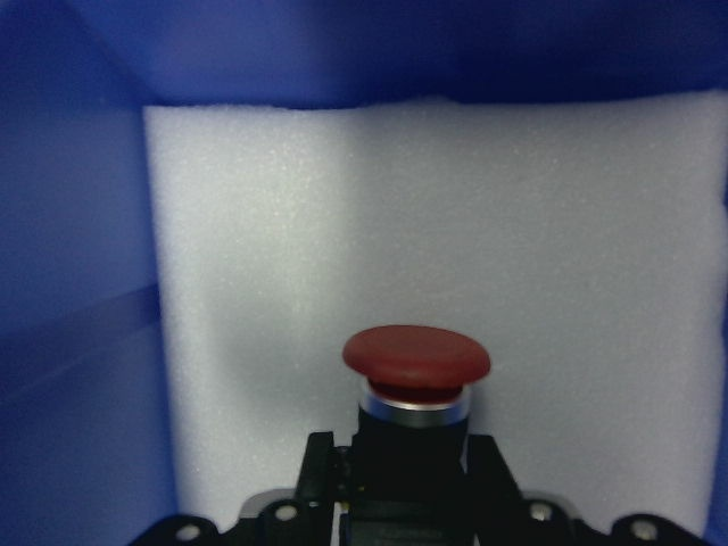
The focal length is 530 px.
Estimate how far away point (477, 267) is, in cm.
16.0
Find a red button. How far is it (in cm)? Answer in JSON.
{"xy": [403, 358], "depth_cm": 13.6}
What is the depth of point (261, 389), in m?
0.167
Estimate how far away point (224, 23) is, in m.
0.128
